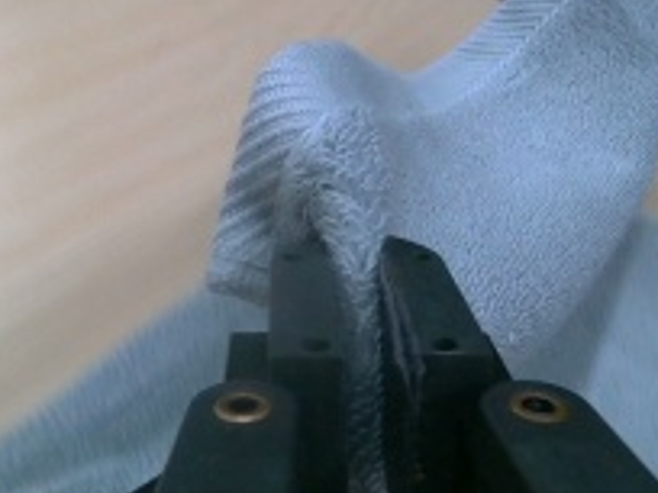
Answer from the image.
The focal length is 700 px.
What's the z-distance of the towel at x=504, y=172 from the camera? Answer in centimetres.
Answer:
18.5
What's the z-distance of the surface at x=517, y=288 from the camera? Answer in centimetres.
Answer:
16.4
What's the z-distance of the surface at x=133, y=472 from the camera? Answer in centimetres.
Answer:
21.8
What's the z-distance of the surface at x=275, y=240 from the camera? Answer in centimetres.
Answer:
13.0
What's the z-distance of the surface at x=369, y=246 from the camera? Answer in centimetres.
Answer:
11.6
